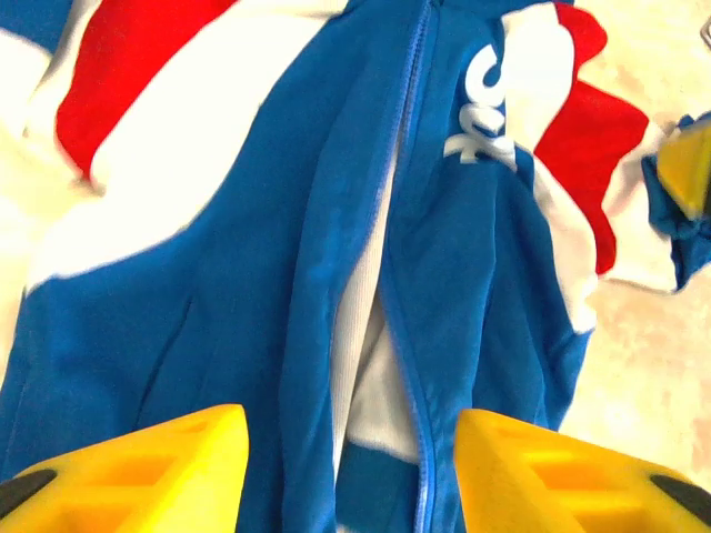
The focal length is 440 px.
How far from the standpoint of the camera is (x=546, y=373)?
0.865ft

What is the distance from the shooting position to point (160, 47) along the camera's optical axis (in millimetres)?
207

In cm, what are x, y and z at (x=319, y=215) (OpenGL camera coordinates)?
(-1.4, 2.6, -21.2)

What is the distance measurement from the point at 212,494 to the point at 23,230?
192 mm

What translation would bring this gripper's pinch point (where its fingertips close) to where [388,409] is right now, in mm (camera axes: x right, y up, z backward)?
(19, -36, -126)

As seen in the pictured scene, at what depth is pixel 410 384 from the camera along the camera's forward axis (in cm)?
21.1

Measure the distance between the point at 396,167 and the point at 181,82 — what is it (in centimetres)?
11.5

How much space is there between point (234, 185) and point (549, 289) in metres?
0.19

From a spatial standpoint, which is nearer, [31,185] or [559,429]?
[31,185]

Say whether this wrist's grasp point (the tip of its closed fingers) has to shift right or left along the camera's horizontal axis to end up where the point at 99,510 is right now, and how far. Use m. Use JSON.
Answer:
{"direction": "left", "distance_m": 0.035}

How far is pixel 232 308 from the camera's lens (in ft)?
0.68

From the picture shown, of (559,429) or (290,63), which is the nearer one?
(290,63)

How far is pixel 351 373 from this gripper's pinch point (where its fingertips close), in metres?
0.12

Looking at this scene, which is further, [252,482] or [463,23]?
[463,23]

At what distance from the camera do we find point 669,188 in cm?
19.0

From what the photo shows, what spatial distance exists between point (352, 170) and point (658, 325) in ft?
0.92

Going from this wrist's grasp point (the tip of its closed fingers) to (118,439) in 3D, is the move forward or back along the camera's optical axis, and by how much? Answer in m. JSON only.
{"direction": "back", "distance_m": 0.019}

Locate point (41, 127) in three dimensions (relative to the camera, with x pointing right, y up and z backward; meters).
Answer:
(-0.135, 0.063, -0.190)

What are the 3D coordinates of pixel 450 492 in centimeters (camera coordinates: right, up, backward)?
(5.2, -11.2, -21.9)

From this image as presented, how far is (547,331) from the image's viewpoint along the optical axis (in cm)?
26.3

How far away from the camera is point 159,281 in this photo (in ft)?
0.63

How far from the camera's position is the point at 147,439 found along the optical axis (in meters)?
0.07

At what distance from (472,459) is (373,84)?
0.667ft

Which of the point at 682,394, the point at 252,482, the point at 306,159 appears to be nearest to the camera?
the point at 252,482

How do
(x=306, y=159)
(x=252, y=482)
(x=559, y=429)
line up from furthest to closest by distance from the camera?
(x=559, y=429) → (x=306, y=159) → (x=252, y=482)

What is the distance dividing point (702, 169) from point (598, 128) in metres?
0.18

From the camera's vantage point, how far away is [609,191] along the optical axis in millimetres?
334
